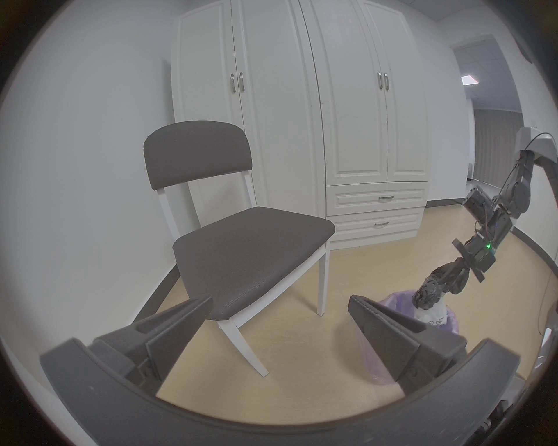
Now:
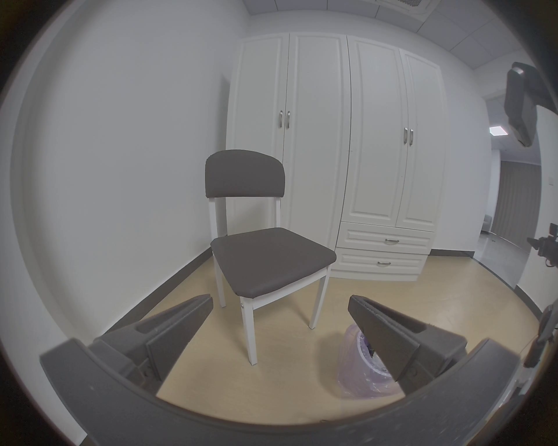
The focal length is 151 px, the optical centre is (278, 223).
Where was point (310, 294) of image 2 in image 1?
[311, 276]
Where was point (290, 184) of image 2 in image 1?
[258, 153]
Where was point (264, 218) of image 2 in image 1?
[238, 200]
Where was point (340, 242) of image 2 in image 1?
[330, 210]
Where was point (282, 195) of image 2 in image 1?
[250, 167]
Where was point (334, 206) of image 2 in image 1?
[316, 170]
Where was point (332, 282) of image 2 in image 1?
[333, 255]
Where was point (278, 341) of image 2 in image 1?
[287, 339]
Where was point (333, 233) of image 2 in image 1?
[320, 201]
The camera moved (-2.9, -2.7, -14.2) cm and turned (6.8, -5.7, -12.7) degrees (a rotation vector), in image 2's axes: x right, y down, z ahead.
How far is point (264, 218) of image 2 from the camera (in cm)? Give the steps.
Match in image 1: (238, 200)
Lens distortion: small
With the camera's turn undone = (238, 200) rotated by (-6.8, 5.7, 12.7) degrees = (258, 212)
Shift in x = 258 - 264 = -6 px, too small to triangulate
Depth ≈ 101.7 cm
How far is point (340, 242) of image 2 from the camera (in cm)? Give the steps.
Match in image 1: (330, 210)
Lens distortion: small
With the camera's turn undone = (330, 210) rotated by (-6.8, 5.7, 12.7) degrees = (347, 242)
Shift in x = 347 - 340 = 7 px, too small to triangulate
Depth ≈ 97.1 cm
